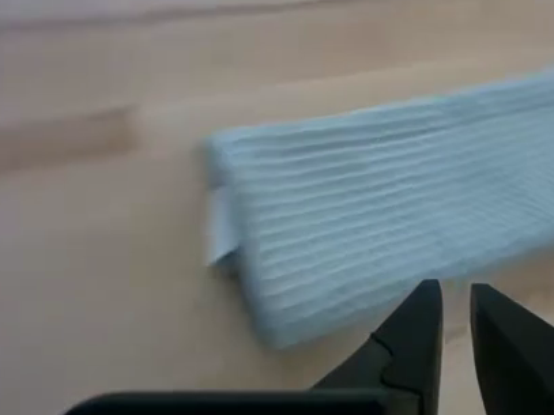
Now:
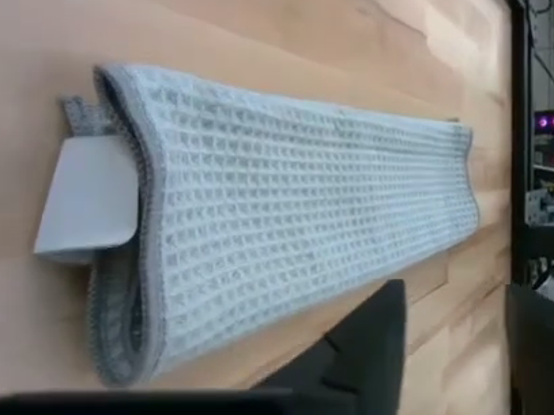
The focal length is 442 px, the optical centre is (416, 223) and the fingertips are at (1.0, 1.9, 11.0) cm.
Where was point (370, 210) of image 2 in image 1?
[517, 174]
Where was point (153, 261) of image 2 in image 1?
[250, 259]
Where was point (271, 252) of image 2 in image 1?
[384, 237]
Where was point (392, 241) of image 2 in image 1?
out of view
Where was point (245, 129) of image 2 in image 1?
[329, 145]
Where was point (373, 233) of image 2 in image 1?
[525, 196]
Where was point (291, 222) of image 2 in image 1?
[404, 208]
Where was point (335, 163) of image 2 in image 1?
[453, 143]
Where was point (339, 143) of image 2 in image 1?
[453, 123]
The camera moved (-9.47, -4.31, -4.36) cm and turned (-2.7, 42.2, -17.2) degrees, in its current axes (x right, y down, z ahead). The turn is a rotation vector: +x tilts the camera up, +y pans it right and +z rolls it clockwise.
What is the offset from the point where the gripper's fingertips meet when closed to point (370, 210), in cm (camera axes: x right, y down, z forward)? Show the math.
In image 1: (517, 174)
Lens distortion: small
Corrected for the turn = (517, 174) rotated by (2.7, -42.2, 17.2) degrees = (189, 127)
Parallax in x = 189 - 370 = -181 px
Pixels from centre = 189 - 416 = -227 px
Depth = (focal length · move right - pixels from centre · move ahead) / parallax = (442 · (-9.47) - (-227) · (-4.36)) / (-181) = (-4185.74 - 989.72) / (-181) = -5175.46 / (-181) = 28.6 cm
Right of the camera = (x - centre x) · depth / focal length = (370 - 416) · 28.6 / 442 = -3.0 cm
Down from the camera = (y - centre y) · depth / focal length = (210 - 223) · 28.6 / 442 = -0.8 cm
Offset = (right, down, depth) - fingertips = (-3.0, -0.8, 28.6) - (1.0, 1.9, 11.0) = (-4.0, -2.7, 17.6) cm
Between the fingers? no
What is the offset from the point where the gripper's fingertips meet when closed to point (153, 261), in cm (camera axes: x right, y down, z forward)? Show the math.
In image 1: (250, 259)
Lens distortion: small
Corrected for the turn = (250, 259) rotated by (2.7, -42.2, 17.2) degrees = (-440, 74)
Parallax in x = -440 - 153 = -593 px
Pixels from centre = -440 - 416 = -856 px
Depth = (focal length · move right - pixels from centre · move ahead) / parallax = (442 · (-9.47) - (-856) · (-4.36)) / (-593) = (-4185.74 - 3732.16) / (-593) = -7917.9 / (-593) = 13.4 cm
Right of the camera = (x - centre x) · depth / focal length = (153 - 416) · 13.4 / 442 = -8.0 cm
Down from the camera = (y - centre y) · depth / focal length = (261 - 223) · 13.4 / 442 = 1.2 cm
Offset = (right, down, depth) - fingertips = (-8.0, 1.2, 13.4) - (1.0, 1.9, 11.0) = (-9.0, -0.7, 2.4) cm
Between the fingers? no
